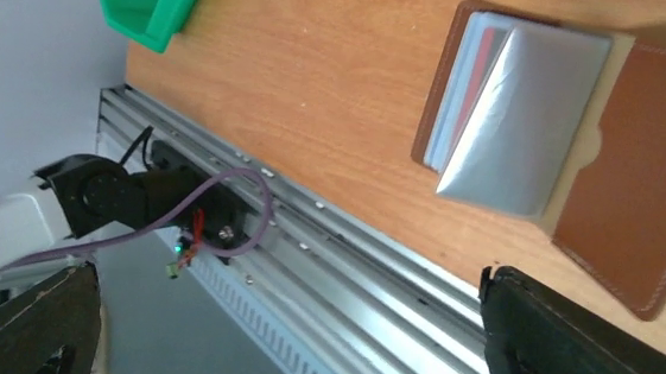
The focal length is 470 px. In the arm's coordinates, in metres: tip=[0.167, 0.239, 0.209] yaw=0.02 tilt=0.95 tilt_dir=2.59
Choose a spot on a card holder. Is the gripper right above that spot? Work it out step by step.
Card holder: pixel (607, 217)
Going straight down, the gripper lands at: (590, 200)
Gap right in the image ≈ 0.008 m
Gap up in the image ≈ -0.005 m
Image right, in the arm's axes = (cos(yaw), sin(yaw)) = (cos(0.02), sin(0.02)) = (1.000, 0.020)
Image up, in the arm's axes = (-sin(yaw), cos(yaw)) = (-0.020, 1.000)
Move = gap right × image right + gap up × image up = 0.008 × (1.000, 0.020) + (-0.005) × (-0.020, 1.000) = (0.008, -0.005) m
Target = tip + move = (0.167, 0.239) + (0.008, -0.005) = (0.175, 0.234) m
Length of the move = √(0.008² + (-0.005)²) = 0.009 m
Lined up (within 0.02 m)? 0.009 < 0.02, so yes
